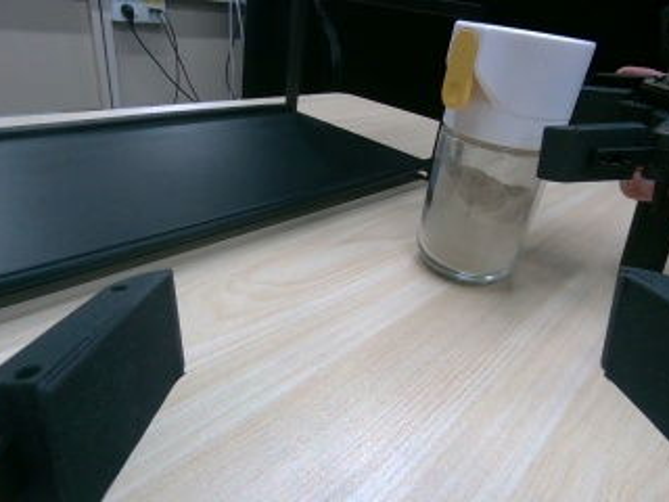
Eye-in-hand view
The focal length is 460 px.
<question>How far away does the jar at (481,197) sit from the point where this was shot?</question>
<answer>9.0 inches</answer>
<question>How far from the camera would you say the point at (9,111) is?</question>
<answer>54.0 inches</answer>
<question>Estimate the distance from the camera to the point at (21,130).</question>
<answer>14.0 inches</answer>
<question>From this vantage point, how far off is the point at (463,247)?</question>
<answer>9.6 inches</answer>
<question>Range to the point at (339,249)?</question>
<answer>11.1 inches</answer>
<question>how far apart the jar at (481,197) and the point at (339,249)</question>
<answer>3.7 inches</answer>
